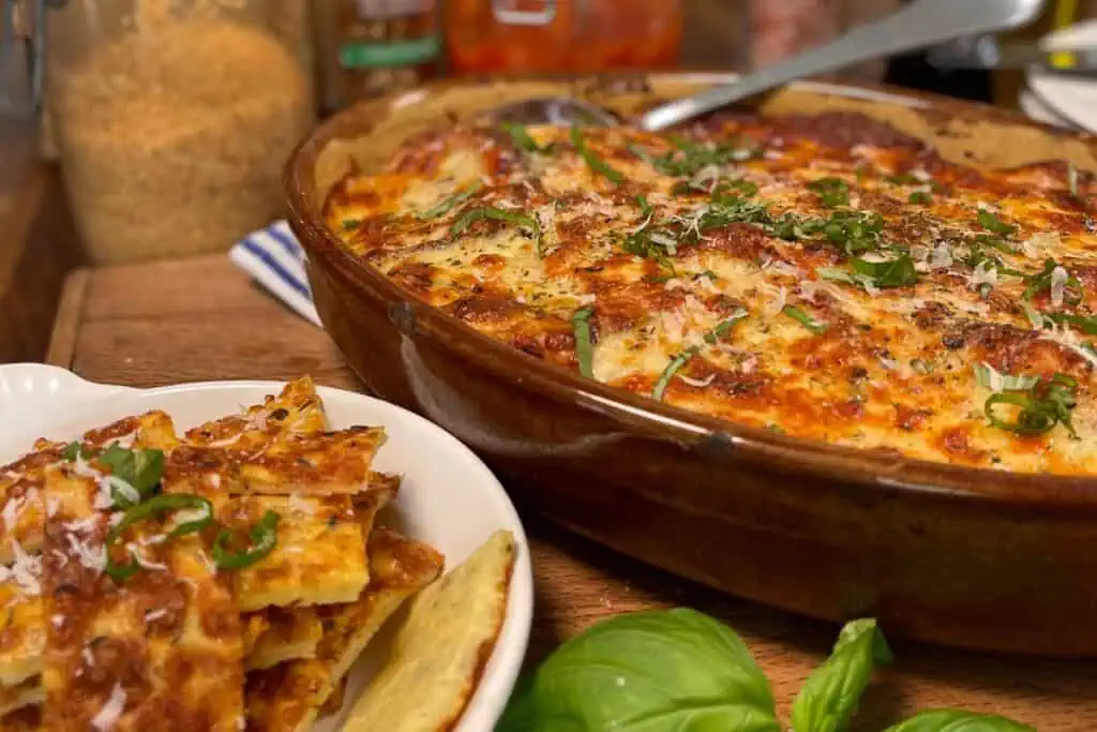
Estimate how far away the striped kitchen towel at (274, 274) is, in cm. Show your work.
Opposite edges: (260, 229), (319, 326)
Physical size ≈ 4.6 cm
Size in the image = √((319 - 260)² + (326 - 229)²) = 114 px
Focal length ≈ 1540 px
Distance from the camera = focal length · physical size / size in the image = 1540 · 4.6 / 114 = 62.1 cm
